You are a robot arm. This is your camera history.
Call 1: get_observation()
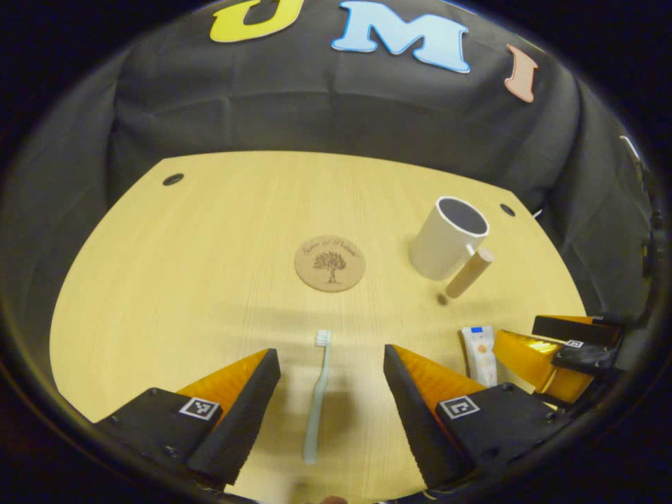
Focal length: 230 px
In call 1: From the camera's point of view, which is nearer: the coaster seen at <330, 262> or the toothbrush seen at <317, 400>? The toothbrush.
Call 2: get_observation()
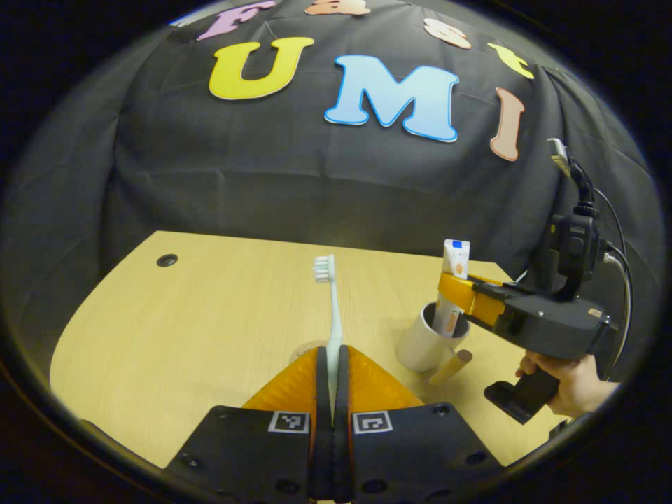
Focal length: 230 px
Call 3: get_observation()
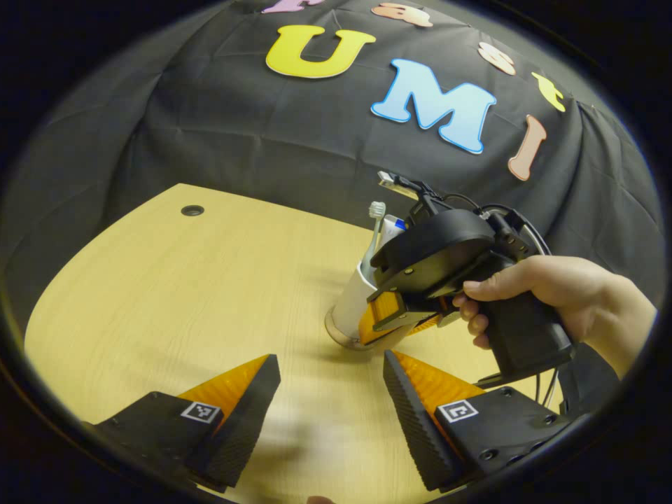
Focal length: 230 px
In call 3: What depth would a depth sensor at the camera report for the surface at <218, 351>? ~22.9 cm.
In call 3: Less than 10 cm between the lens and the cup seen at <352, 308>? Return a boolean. False
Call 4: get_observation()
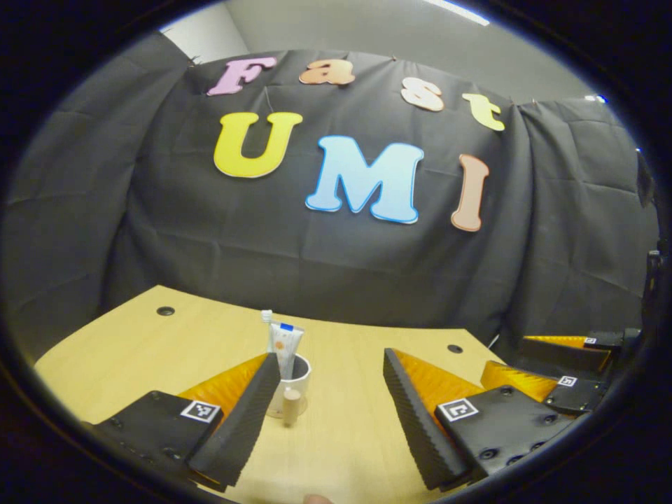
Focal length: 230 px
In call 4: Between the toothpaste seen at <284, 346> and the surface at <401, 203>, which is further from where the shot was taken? The surface at <401, 203>.
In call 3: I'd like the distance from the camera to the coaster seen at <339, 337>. ~30.9 cm.
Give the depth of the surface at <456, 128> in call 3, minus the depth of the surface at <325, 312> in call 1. 34.9 cm.
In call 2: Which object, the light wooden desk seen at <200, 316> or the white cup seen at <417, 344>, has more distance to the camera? The light wooden desk.
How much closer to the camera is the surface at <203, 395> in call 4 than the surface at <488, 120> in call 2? 47.0 cm.
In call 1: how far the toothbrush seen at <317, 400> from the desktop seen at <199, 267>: ~25.5 cm.
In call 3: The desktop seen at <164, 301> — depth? ~25.3 cm.
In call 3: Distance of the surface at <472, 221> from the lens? ~13.0 cm.
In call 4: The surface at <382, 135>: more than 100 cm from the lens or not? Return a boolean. False
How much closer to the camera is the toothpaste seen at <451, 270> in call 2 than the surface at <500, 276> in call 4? 65.6 cm.
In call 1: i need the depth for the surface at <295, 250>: ~33.0 cm.
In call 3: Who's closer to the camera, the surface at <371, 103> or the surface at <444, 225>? The surface at <444, 225>.
